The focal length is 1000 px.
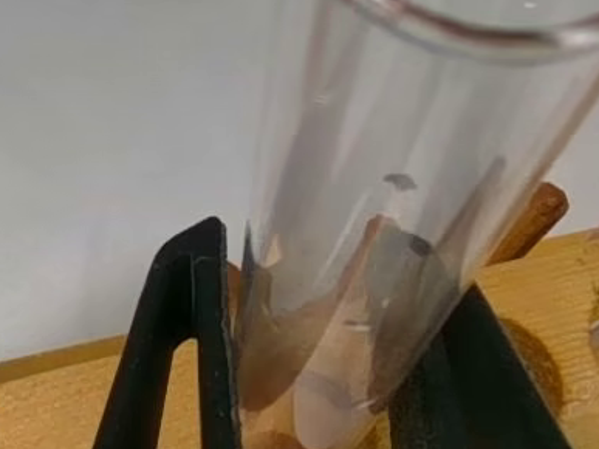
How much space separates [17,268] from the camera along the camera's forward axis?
0.23 m

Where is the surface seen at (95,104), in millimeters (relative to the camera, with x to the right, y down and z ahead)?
(-53, -31, 258)

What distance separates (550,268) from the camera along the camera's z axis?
6.17 inches

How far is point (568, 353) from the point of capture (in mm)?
151

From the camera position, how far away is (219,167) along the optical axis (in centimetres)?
25.6

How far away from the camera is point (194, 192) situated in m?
0.25

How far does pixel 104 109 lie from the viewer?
25.7cm

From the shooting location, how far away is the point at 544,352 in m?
0.15

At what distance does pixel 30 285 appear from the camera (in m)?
0.23

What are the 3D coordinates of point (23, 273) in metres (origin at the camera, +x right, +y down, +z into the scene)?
(-0.066, 0.012, 0.233)

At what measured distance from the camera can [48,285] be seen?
0.764 ft
